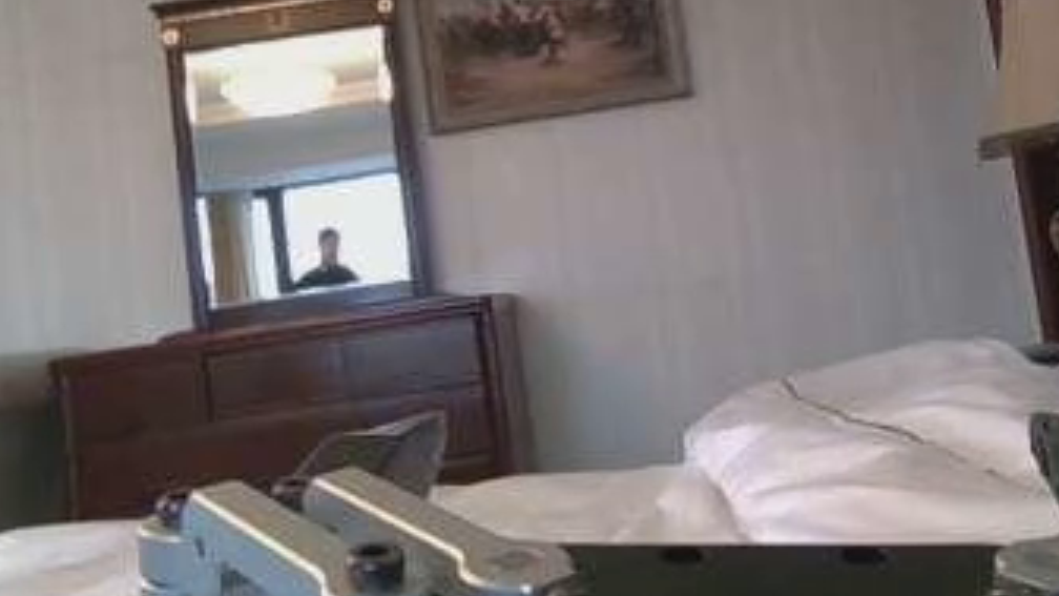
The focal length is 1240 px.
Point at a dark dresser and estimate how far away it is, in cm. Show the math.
Location: (187, 411)
Endpoints: (67, 438), (517, 380)
Span in pixels = sqrt((517 - 67)**2 + (438 - 380)**2) = 454 px
Actual span ~ 115.5 cm
Distance from the camera = focal length * actual span / span in pixels = 1240 * 115.5 / 454 = 315.5 cm
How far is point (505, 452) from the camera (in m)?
3.13
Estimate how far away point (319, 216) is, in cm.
363.7
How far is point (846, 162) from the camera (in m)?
3.70
